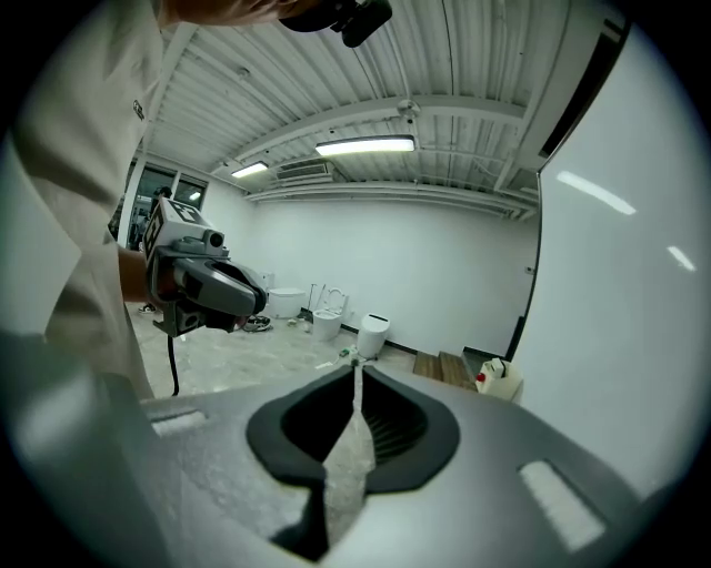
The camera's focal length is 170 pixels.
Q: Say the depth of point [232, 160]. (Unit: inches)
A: 88.2 inches
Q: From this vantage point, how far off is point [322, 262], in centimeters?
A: 329.8 centimeters
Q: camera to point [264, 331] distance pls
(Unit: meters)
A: 2.230 meters
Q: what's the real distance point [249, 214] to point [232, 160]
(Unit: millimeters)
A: 2185 millimeters
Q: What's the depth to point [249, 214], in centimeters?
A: 423.0 centimeters
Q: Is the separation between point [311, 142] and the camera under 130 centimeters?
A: No
